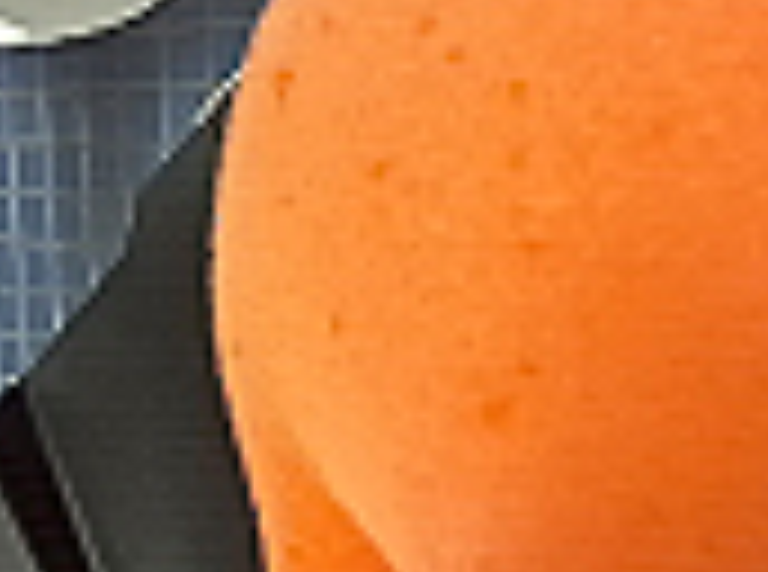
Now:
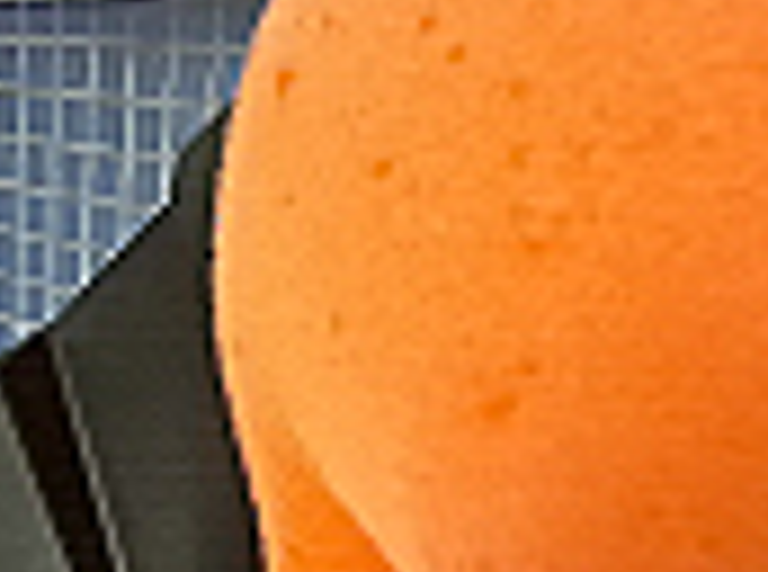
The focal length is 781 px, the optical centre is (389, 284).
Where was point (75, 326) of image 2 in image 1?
[50, 372]
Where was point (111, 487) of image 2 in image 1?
[101, 541]
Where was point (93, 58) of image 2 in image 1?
[45, 107]
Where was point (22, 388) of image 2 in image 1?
[3, 446]
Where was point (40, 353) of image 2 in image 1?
[18, 405]
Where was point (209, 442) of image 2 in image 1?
[192, 480]
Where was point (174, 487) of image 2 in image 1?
[161, 528]
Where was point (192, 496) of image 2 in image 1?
[180, 535]
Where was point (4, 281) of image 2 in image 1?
out of view
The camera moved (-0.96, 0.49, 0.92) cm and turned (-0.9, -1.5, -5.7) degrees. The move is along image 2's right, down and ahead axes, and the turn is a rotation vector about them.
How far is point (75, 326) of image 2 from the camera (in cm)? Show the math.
In image 1: (50, 372)
Lens distortion: small
Without the rotation = (50, 372) rotated by (0.9, 1.5, 5.7) degrees = (68, 326)
Disparity in x = 68 - 75 = -7 px, too small to triangulate
Estimated depth: about 49.1 cm
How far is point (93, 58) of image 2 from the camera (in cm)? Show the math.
In image 1: (45, 107)
Lens distortion: small
Without the rotation = (45, 107) rotated by (0.9, 1.5, 5.7) degrees = (87, 64)
Disparity in x = 87 - 93 = -6 px, too small to triangulate
Estimated depth: about 78.7 cm
